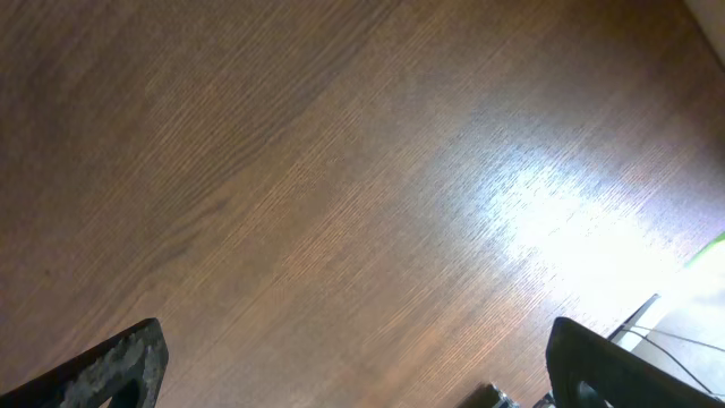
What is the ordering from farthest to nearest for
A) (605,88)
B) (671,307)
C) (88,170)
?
(671,307) > (605,88) > (88,170)

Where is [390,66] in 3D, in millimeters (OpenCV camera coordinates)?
(24, -107, 288)

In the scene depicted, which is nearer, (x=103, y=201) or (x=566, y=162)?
(x=103, y=201)

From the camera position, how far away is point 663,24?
0.306 m

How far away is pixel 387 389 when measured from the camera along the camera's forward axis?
36.3cm

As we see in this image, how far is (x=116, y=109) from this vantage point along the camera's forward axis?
27.2 centimetres

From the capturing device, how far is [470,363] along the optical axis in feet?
1.206

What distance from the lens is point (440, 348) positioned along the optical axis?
0.359 meters

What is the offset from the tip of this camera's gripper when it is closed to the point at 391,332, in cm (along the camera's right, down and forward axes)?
(3.1, 8.8, 25.3)

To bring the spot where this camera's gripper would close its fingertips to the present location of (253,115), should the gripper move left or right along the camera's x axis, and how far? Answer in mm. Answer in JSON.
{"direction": "left", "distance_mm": 82}

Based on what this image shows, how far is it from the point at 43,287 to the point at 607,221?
499mm

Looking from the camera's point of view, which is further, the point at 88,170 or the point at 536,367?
the point at 536,367

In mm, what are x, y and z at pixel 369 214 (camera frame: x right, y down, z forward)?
(9, 10, 316)

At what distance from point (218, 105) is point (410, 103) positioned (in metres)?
0.150

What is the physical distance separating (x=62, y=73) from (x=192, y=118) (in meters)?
0.092

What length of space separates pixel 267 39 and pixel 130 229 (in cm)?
18.6

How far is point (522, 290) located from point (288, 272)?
0.223 metres

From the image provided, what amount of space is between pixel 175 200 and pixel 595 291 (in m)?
0.400

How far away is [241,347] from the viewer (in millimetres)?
333

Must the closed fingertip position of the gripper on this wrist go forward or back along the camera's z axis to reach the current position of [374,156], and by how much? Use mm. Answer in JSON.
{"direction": "forward", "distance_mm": 209}

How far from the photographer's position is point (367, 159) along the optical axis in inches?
11.97

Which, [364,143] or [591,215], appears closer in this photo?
[364,143]

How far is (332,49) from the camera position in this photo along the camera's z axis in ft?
0.919

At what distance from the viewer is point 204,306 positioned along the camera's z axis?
31.9 cm

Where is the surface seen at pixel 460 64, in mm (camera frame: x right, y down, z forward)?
(81, -111, 294)

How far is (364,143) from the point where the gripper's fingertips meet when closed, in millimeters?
222

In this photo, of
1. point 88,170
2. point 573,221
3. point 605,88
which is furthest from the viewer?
point 573,221
